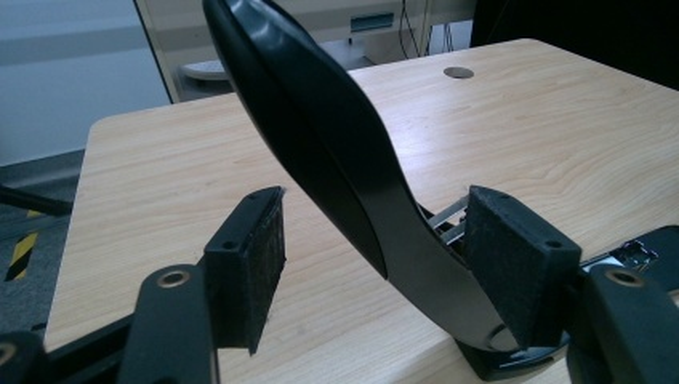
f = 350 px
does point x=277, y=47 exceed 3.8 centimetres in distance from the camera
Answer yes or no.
Yes.
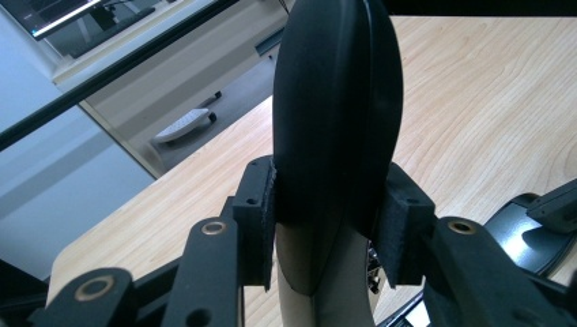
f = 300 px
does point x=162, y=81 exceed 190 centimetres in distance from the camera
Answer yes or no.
No.
